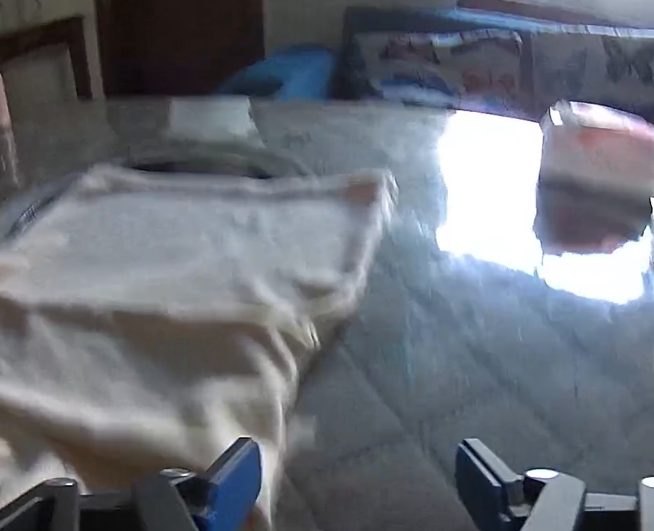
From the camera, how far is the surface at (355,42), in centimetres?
Its depth is about 182.1 centimetres.

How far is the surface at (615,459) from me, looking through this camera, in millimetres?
About 193 millimetres.

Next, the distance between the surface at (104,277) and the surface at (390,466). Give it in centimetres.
Just about 22.2 centimetres.

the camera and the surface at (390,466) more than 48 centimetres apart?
no

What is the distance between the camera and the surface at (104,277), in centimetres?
32.1 centimetres or so.

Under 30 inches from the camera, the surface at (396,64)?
no

